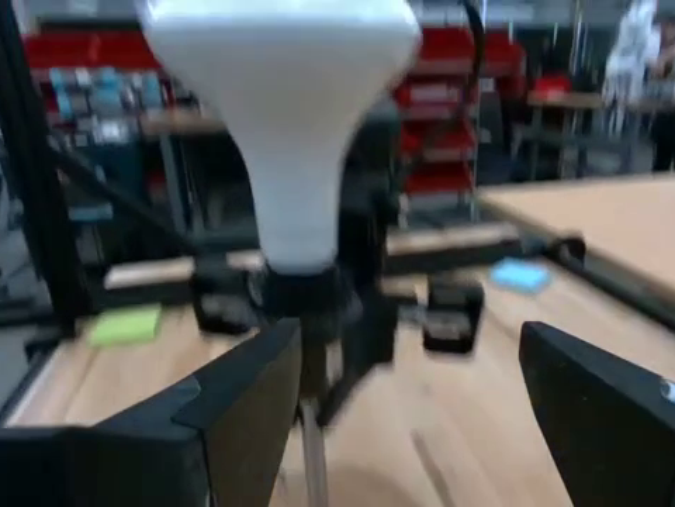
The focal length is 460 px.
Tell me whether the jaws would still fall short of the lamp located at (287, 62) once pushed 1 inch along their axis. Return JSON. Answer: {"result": true}
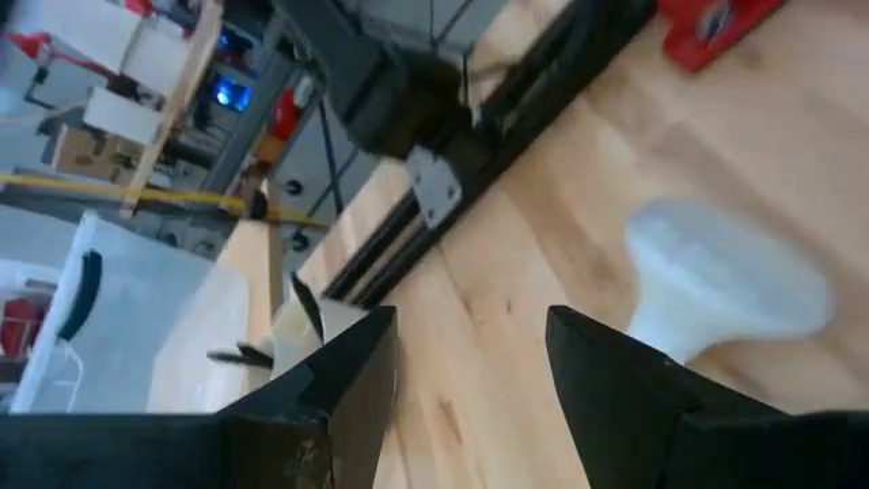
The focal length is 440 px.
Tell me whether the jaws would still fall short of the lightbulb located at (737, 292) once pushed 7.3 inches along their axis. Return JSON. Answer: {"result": false}
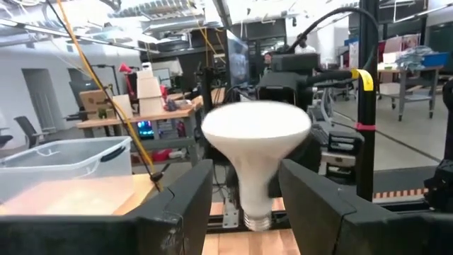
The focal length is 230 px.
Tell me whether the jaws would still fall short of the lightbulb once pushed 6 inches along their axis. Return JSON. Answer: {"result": false}
